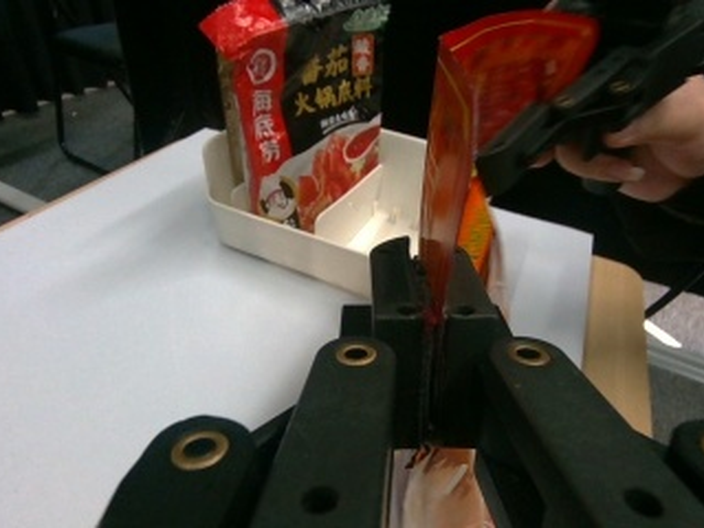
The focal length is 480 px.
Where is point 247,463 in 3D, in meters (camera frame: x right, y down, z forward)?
(-0.012, 0.023, 0.055)

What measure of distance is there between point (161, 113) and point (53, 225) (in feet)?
3.578

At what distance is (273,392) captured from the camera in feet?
1.042

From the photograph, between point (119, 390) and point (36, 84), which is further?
point (36, 84)

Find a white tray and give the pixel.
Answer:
(344, 236)

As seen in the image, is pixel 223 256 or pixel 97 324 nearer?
pixel 97 324

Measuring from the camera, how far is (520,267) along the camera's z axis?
17.71 inches

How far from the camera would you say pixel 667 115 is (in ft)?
0.717

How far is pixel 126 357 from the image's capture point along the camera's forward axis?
13.06 inches

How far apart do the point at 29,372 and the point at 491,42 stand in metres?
0.336

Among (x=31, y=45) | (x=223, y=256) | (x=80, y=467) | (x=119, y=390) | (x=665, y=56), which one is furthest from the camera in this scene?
(x=31, y=45)

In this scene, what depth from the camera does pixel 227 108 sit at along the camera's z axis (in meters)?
0.385

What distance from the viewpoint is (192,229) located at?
45.7 centimetres

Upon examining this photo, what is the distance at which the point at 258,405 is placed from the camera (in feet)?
1.015

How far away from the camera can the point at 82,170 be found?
5.689 ft

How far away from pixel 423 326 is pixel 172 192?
0.481 m

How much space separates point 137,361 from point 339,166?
8.72 inches

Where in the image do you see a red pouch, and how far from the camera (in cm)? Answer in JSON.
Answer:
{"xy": [302, 100], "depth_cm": 37.5}

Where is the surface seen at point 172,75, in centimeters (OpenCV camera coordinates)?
(-49.5, -52.1, 132.9)
